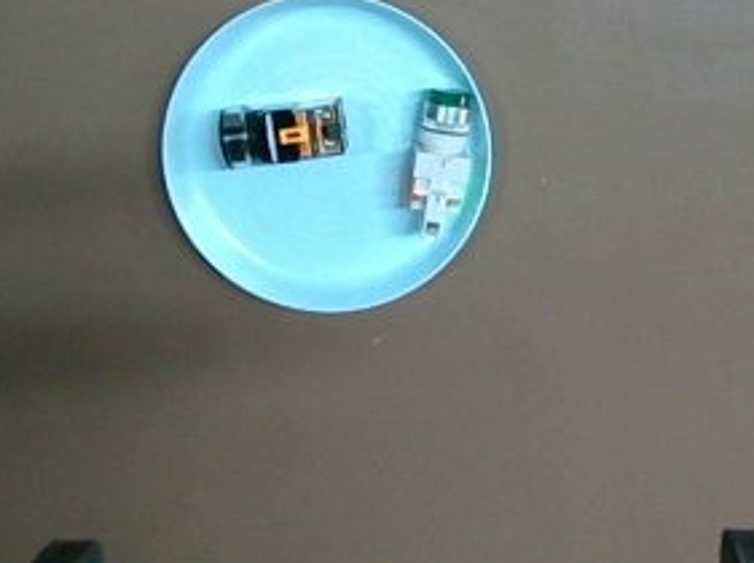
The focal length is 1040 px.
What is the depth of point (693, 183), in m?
0.625
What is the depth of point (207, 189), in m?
0.601
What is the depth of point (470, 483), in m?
0.653
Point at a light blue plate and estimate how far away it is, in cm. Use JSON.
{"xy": [320, 234], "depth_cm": 61.3}
